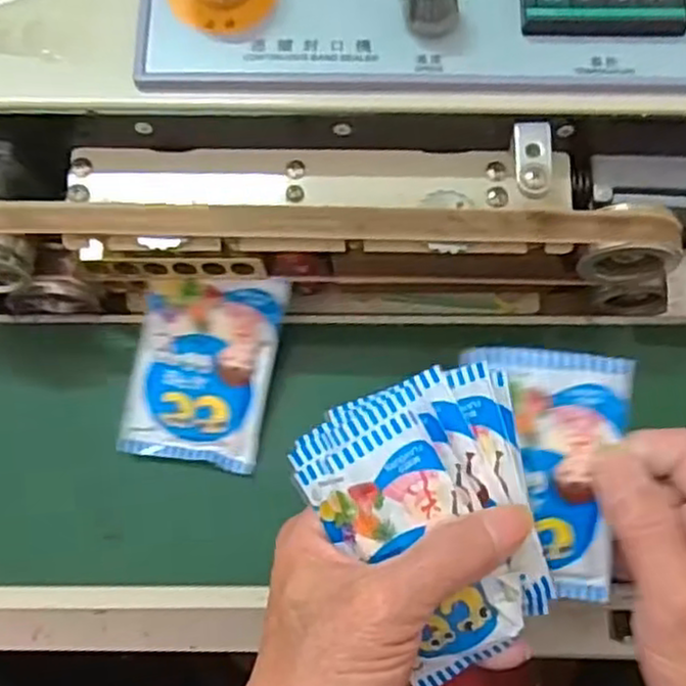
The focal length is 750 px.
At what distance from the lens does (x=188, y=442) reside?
389mm

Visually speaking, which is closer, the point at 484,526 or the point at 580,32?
the point at 484,526

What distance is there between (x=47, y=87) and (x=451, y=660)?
0.963 feet

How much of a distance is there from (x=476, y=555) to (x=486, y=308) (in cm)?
19.0

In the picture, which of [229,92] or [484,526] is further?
[229,92]

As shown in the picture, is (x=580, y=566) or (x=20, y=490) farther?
(x=20, y=490)

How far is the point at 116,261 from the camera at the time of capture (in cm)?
37.8

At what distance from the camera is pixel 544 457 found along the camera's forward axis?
11.79 inches

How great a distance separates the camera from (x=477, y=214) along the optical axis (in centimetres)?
33.6

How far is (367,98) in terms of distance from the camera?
0.334 metres

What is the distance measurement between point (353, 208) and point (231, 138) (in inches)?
2.46

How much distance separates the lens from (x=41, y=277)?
0.398 metres

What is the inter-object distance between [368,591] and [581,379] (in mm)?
119

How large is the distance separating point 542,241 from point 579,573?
147 millimetres

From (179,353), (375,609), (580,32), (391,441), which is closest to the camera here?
(375,609)

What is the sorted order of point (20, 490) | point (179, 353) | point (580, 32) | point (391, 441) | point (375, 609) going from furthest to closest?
point (20, 490) → point (179, 353) → point (580, 32) → point (391, 441) → point (375, 609)

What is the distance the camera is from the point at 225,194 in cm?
35.6

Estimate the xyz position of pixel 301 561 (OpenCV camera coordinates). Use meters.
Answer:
(-0.016, 0.084, 0.284)

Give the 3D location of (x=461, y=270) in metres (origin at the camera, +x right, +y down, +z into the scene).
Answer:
(0.057, -0.034, 0.358)

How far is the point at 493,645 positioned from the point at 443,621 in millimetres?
22

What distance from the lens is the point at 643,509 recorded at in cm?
28.0

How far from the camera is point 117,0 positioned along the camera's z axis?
13.90 inches

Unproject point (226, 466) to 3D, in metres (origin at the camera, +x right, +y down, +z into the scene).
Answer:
(-0.059, 0.064, 0.384)
